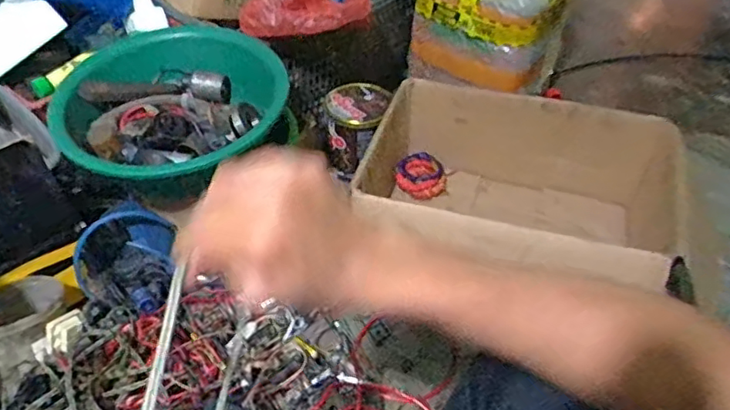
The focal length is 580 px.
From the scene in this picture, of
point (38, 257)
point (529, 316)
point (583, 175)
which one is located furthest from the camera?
point (583, 175)

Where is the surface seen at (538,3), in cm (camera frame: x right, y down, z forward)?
(33.2, -38.6, 113.5)

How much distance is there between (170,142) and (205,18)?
0.304 meters

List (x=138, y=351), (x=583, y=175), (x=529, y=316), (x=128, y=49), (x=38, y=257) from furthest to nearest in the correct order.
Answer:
(x=583, y=175) → (x=128, y=49) → (x=38, y=257) → (x=138, y=351) → (x=529, y=316)

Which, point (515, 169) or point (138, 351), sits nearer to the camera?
point (138, 351)

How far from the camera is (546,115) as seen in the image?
42.15 inches

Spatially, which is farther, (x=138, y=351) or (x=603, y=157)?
(x=603, y=157)

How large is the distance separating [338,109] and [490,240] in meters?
0.491

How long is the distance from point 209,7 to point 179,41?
121 mm

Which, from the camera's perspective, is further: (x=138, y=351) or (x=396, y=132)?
(x=396, y=132)

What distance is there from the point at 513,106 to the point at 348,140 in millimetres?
330

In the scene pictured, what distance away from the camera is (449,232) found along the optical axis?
0.871 metres

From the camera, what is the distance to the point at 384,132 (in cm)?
110.5

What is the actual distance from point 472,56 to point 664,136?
0.399 meters

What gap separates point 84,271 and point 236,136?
13.50 inches

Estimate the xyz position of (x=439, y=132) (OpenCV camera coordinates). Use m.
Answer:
(0.155, -0.151, 1.230)

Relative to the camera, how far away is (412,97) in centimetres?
118.6

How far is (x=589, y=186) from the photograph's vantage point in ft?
3.749

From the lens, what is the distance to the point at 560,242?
82.7 cm

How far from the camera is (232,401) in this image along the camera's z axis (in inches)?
31.77

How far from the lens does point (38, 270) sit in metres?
0.907

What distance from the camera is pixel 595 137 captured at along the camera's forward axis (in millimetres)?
1058

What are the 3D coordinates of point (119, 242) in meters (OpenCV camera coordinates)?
(-0.412, 0.063, 0.964)
